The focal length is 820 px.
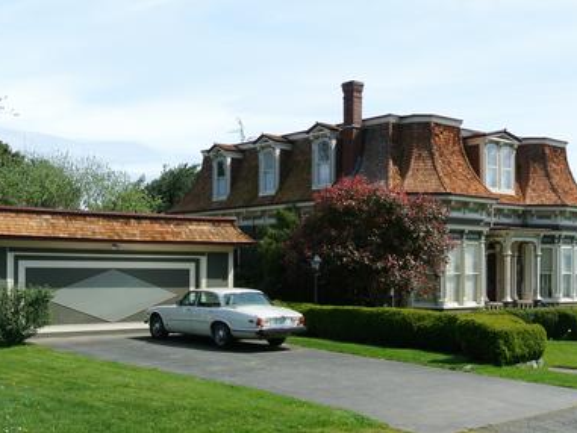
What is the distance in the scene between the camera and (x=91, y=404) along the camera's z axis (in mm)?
12138

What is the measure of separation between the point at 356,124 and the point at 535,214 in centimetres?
900

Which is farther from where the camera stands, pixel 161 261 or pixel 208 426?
pixel 161 261

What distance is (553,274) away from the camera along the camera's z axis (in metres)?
36.1

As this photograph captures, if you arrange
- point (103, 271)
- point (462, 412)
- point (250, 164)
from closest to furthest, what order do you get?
point (462, 412), point (103, 271), point (250, 164)

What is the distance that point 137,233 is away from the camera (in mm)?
24206

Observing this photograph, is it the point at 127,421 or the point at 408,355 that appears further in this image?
the point at 408,355

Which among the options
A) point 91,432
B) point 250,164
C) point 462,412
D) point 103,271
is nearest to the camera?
point 91,432

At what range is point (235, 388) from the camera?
1467 centimetres

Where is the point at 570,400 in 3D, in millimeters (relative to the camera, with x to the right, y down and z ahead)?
(4983, 3253, 14247)

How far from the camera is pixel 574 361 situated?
69.0ft

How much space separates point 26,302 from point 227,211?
17.9 metres

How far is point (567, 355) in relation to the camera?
2277 centimetres

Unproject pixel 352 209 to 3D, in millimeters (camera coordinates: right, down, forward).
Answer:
(2045, -217, 26414)

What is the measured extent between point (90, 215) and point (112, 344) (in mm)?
4087

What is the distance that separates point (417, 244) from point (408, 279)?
1212 mm

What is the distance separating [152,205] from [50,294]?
27641 mm

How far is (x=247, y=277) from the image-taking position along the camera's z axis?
30.5 m

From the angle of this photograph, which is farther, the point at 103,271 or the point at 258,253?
the point at 258,253

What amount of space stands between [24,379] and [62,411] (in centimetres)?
362

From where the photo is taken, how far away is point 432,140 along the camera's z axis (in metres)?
31.7

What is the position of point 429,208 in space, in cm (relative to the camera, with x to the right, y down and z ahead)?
(458, -27, 2665)

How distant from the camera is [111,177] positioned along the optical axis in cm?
4722
